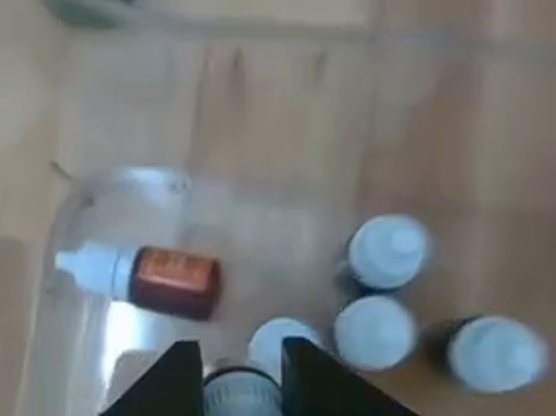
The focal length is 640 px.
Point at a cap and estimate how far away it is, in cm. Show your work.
Pixel: (496, 350)
Edges: (497, 316), (497, 391)
Apparent span = 391 - 316 = 75 px
Physical span ≈ 1.7 cm
Depth = focal length · physical span / apparent span = 640 · 1.7 / 75 = 14.5 cm
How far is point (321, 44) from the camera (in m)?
0.203
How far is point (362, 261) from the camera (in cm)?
15.7
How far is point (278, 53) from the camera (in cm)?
20.4
